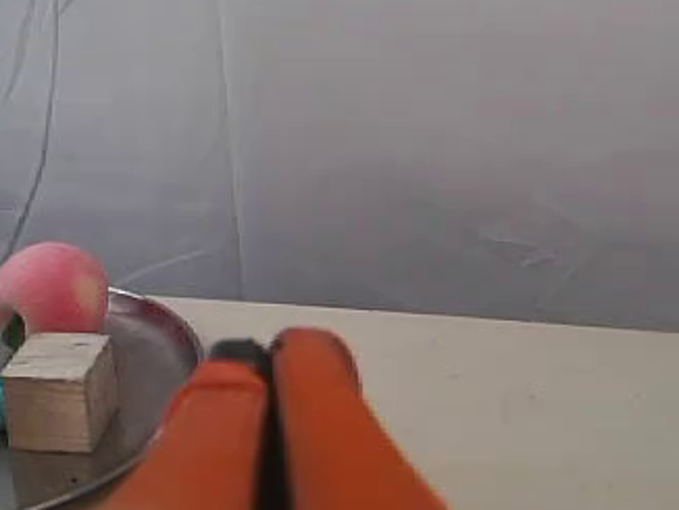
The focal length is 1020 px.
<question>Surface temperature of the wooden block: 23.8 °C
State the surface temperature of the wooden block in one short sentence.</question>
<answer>The wooden block's surface temperature is 23.8 °C.</answer>
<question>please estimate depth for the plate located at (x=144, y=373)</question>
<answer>67 centimeters</answer>
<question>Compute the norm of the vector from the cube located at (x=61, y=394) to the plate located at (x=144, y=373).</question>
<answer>9 centimeters</answer>
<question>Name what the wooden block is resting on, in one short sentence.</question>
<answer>The wooden block is resting on a round metal tray.</answer>
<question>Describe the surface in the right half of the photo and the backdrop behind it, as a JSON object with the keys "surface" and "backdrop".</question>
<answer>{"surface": "pale, cream-coloured tabletop", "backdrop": "plain grey sheet-like covering"}</answer>
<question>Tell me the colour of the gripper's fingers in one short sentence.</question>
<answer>The gripper's fingers are mostly orange.</answer>
